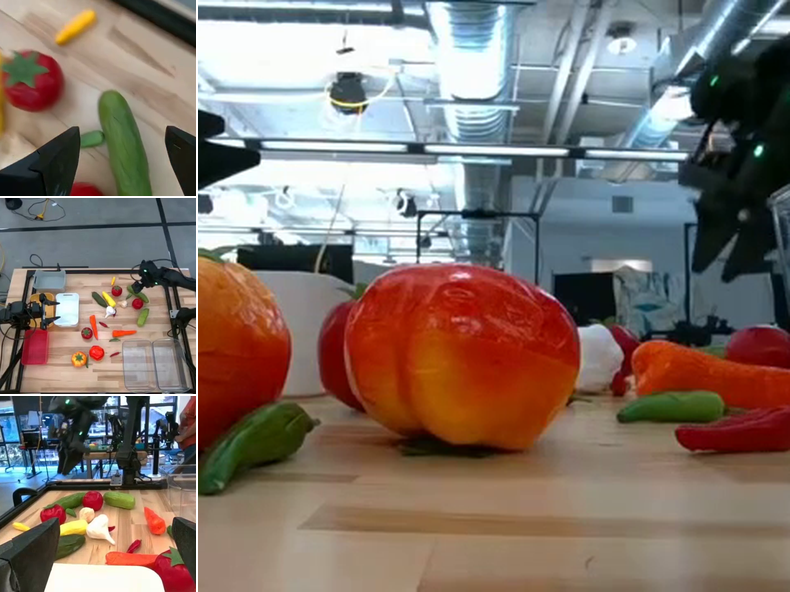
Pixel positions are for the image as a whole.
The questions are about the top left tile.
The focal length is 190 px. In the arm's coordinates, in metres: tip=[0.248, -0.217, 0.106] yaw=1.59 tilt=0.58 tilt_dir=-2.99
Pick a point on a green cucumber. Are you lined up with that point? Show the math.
Green cucumber: at (124, 142)
Going straight down, the gripper lands at: (123, 139)
Error right in the image ≈ 0.001 m
Error up in the image ≈ -0.003 m
Image right, in the arm's axes = (cos(yaw), sin(yaw)) = (cos(1.59), sin(1.59)) = (-0.019, 1.000)
Image up, in the arm's axes = (-sin(yaw), cos(yaw)) = (-1.000, -0.019)
Move = error right × image right + error up × image up = 0.001 × (-0.019, 1.000) + (-0.003) × (-1.000, -0.019) = (0.003, 0.001) m
Goal = tip + move = (0.248, -0.217) + (0.003, 0.001) = (0.251, -0.216) m
Length of the move = √(0.003² + 0.001²) = 0.003 m
Lined up (within 0.02 m)? 0.003 < 0.02, so yes
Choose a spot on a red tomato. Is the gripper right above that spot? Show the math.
Red tomato: at (32, 85)
Going straight down, the gripper lands at: (123, 139)
Error right in the image ≈ -0.087 m
Error up in the image ≈ 0.051 m
Image right, in the arm's axes = (cos(yaw), sin(yaw)) = (cos(1.59), sin(1.59)) = (-0.019, 1.000)
Image up, in the arm's axes = (-sin(yaw), cos(yaw)) = (-1.000, -0.019)
Move = error right × image right + error up × image up = -0.087 × (-0.019, 1.000) + 0.051 × (-1.000, -0.019) = (-0.049, -0.088) m
Goal = tip + move = (0.248, -0.217) + (-0.049, -0.088) = (0.199, -0.305) m
Length of the move = √((-0.049)² + (-0.088)²) = 0.101 m
Lined up (within 0.02 m)? 0.101 ≥ 0.02, so no
